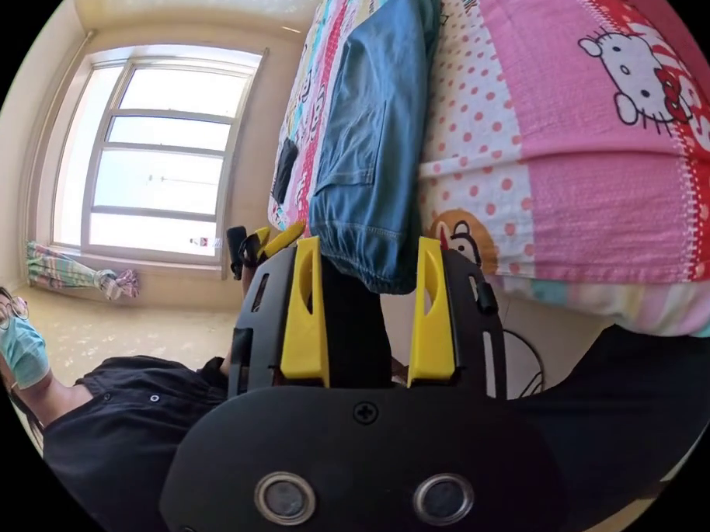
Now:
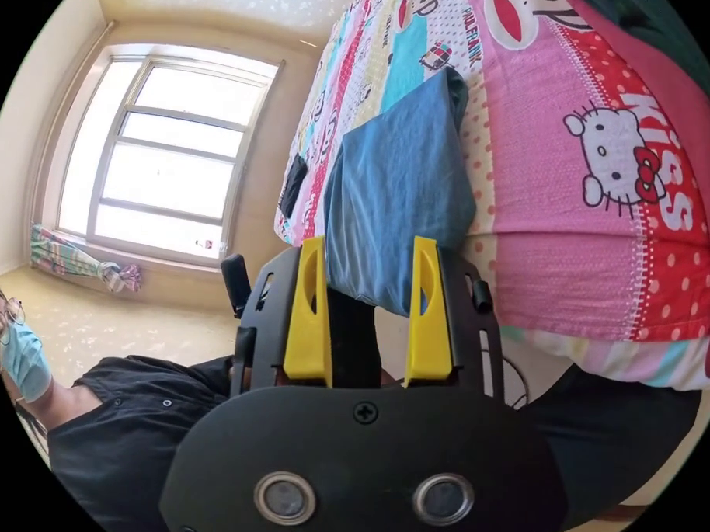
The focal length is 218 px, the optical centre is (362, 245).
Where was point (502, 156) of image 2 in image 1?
[519, 82]
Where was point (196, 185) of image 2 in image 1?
[186, 182]
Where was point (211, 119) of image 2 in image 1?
[197, 115]
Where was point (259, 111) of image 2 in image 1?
[246, 101]
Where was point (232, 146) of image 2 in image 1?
[220, 139]
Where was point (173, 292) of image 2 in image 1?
[172, 293]
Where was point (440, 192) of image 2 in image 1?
moved
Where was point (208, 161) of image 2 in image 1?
[197, 157]
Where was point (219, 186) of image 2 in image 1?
[210, 181]
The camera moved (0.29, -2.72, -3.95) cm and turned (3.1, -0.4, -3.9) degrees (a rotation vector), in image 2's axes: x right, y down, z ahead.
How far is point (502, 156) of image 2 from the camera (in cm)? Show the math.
Match in image 1: (519, 82)
Lens distortion: too large to triangulate
Depth by eye ≈ 14.7 cm
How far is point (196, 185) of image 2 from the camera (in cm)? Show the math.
Match in image 1: (186, 182)
Lens distortion: too large to triangulate
Depth by eye ≈ 131.9 cm
